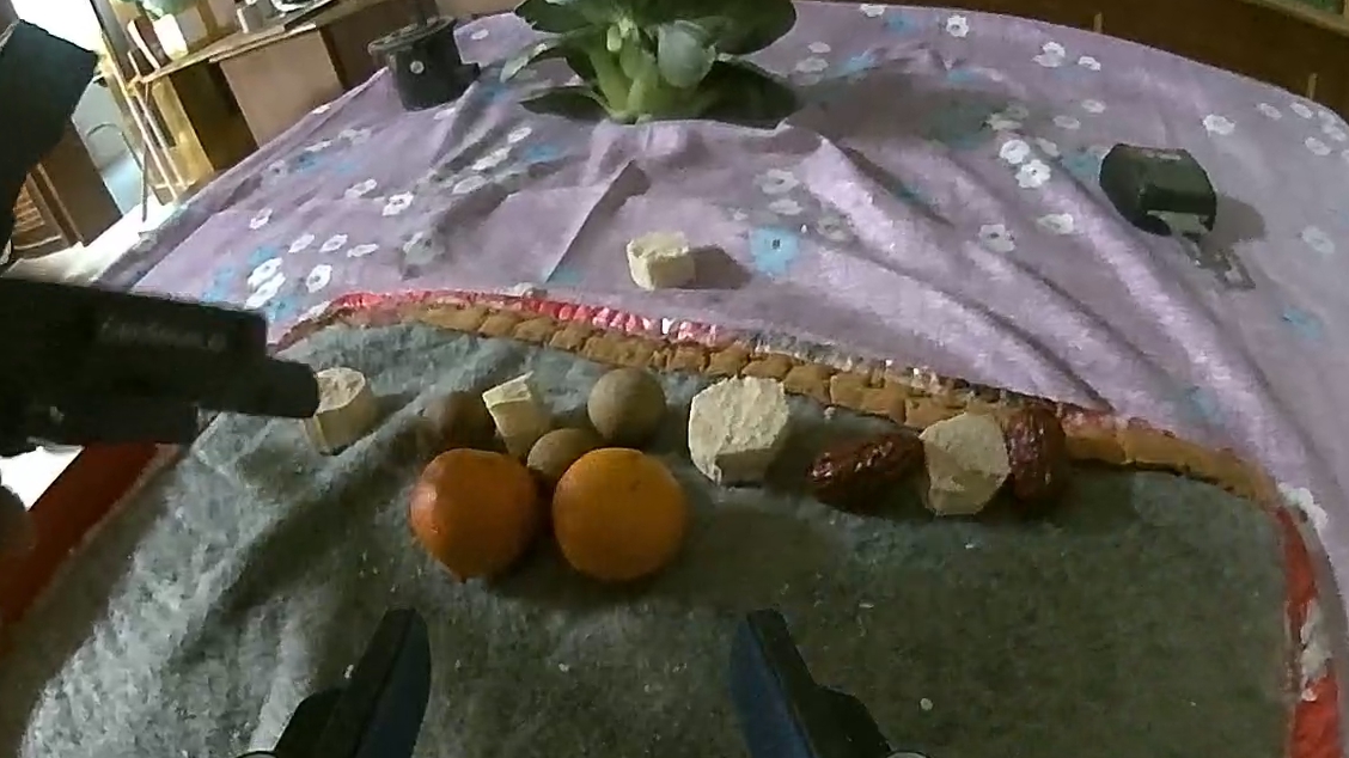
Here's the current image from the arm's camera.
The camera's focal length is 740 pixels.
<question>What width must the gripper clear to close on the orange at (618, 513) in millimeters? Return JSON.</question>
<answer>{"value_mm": 32}</answer>
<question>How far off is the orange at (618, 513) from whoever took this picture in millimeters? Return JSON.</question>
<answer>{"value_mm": 174}</answer>
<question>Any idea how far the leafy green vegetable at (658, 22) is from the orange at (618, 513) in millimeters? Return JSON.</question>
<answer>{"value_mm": 283}</answer>
